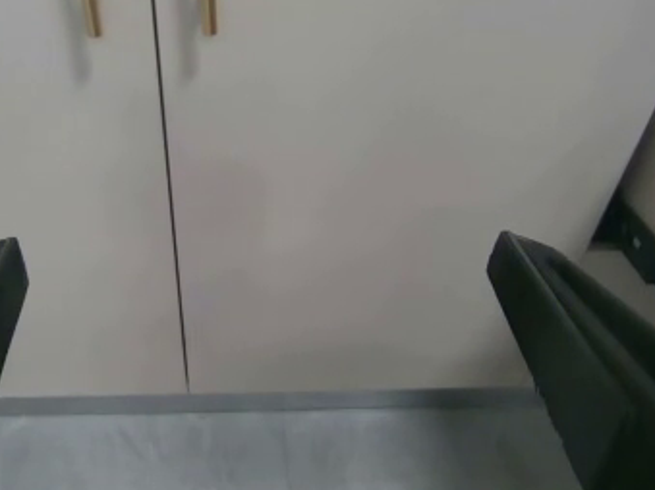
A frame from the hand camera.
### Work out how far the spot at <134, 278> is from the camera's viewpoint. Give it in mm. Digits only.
635

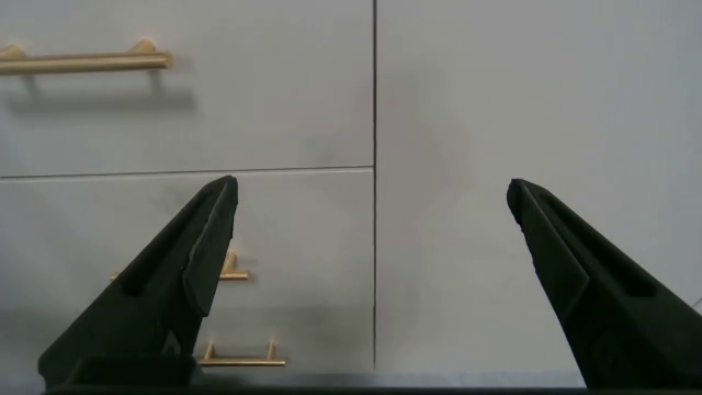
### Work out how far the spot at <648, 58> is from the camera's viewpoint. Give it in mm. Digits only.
256

